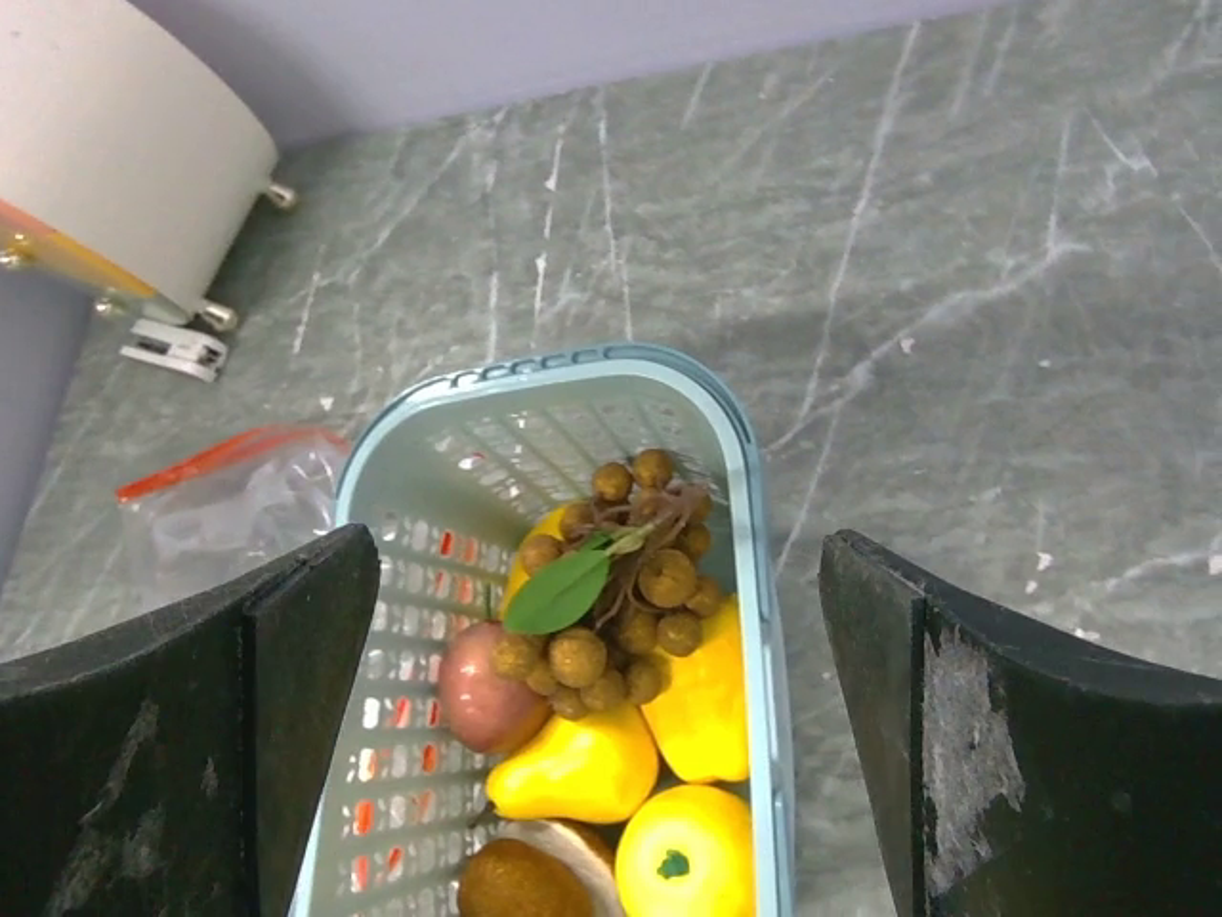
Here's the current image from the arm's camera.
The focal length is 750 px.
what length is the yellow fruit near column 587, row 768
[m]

Approximately 0.079 m.

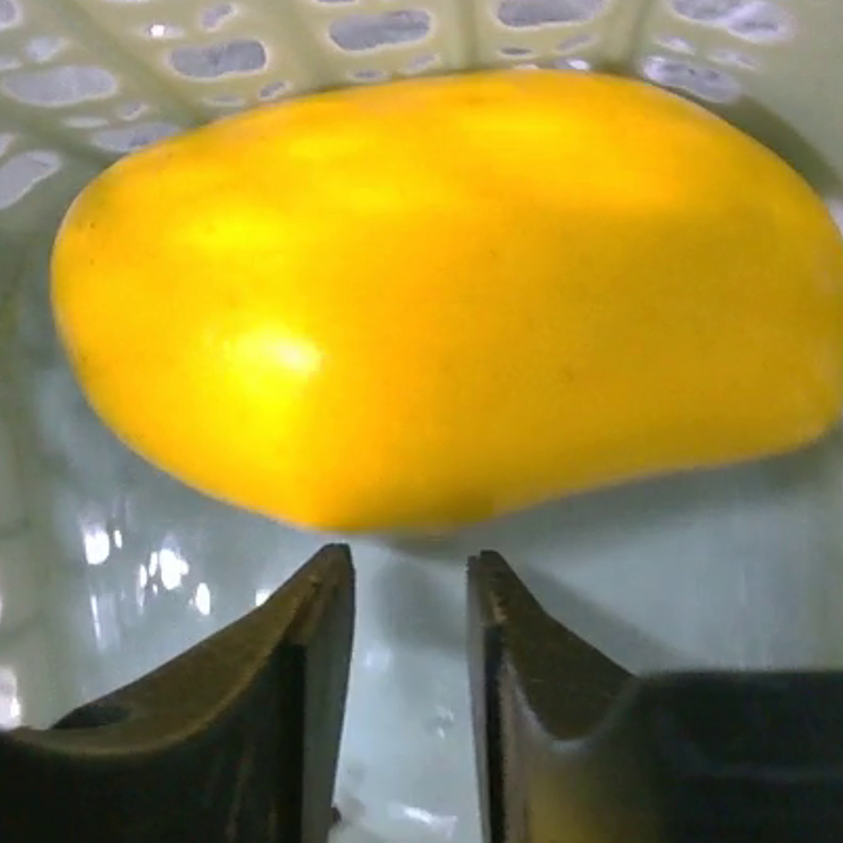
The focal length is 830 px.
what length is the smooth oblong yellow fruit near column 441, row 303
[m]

Approximately 0.117 m.

